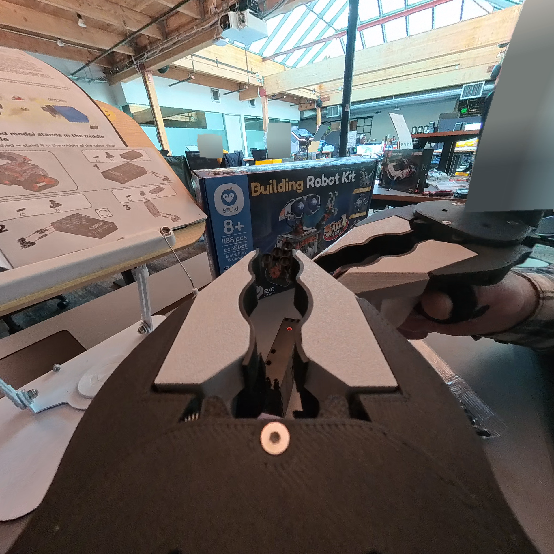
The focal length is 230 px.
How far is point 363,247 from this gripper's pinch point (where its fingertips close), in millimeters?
60

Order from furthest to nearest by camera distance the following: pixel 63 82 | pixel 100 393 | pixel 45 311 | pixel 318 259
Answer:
pixel 45 311 > pixel 63 82 > pixel 318 259 > pixel 100 393

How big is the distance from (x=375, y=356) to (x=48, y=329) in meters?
0.538

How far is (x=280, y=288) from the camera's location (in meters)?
0.455

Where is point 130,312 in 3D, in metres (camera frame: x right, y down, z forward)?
(-0.272, 0.065, 0.431)

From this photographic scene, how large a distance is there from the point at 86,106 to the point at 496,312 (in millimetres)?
487

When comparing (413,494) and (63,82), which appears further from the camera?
(63,82)

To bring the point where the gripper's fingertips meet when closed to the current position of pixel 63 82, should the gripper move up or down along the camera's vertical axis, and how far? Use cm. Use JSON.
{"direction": "up", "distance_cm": 23.6}

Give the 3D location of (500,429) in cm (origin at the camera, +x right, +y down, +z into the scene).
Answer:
(20.6, 14.1, 21.4)

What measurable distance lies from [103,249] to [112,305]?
30.5cm

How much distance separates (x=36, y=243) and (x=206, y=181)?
18.0 centimetres

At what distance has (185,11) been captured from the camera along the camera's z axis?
13.250ft

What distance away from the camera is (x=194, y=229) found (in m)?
0.300

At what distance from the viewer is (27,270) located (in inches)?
6.82

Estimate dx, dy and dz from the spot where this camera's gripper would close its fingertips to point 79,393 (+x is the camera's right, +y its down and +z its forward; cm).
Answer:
(-23.0, 15.1, 11.9)

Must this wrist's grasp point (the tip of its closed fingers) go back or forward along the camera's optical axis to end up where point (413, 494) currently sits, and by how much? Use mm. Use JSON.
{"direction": "back", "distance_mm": 110}

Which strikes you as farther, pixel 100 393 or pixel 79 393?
pixel 79 393

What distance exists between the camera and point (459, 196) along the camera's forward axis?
52.65 inches

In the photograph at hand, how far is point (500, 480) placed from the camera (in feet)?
0.625

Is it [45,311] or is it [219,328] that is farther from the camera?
[45,311]

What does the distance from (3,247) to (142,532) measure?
24.6cm

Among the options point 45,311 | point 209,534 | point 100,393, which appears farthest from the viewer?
point 45,311

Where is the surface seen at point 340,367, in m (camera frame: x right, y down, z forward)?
(0.019, 0.026, 0.068)

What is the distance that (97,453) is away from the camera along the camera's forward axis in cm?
5.0

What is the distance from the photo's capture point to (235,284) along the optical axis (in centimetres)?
10.2

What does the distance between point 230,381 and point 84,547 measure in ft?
0.124

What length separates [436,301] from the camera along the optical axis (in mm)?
141
